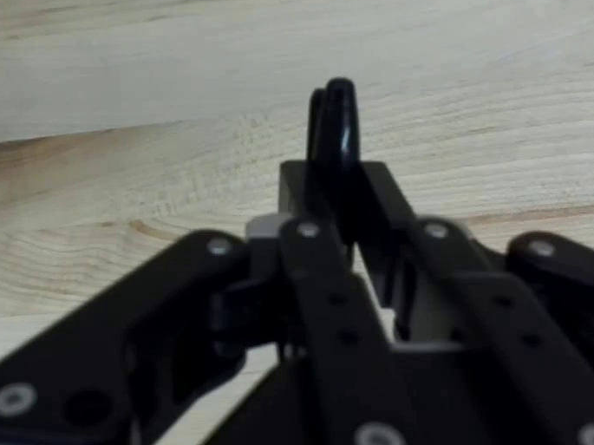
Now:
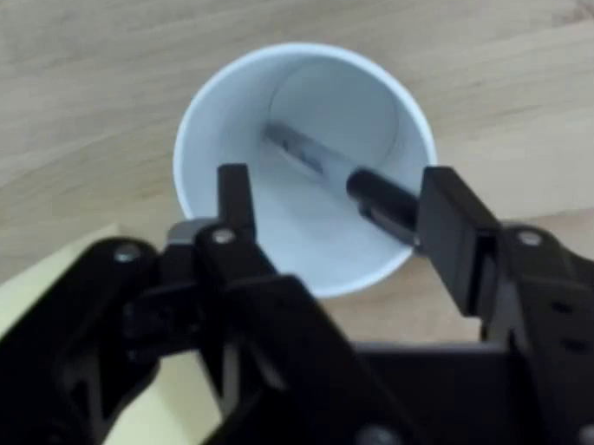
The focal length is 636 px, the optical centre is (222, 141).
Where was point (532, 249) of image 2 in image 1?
on the gripper
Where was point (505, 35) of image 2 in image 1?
out of view
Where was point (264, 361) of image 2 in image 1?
on the gripper
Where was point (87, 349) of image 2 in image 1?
on the gripper
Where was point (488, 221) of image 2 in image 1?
on the gripper
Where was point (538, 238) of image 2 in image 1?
on the gripper
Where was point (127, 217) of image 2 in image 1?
out of view
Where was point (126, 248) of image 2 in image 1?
on the gripper
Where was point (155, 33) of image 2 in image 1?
out of view
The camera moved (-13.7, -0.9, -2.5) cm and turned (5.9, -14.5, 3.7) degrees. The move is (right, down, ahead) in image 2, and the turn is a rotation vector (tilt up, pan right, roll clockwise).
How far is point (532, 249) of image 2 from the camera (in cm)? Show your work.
Same point in image 1: it moves with the camera, so can't triangulate
Depth ≈ 12.1 cm
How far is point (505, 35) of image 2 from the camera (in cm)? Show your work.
Same point in image 1: out of view, so can't triangulate
Depth ≈ 28.6 cm
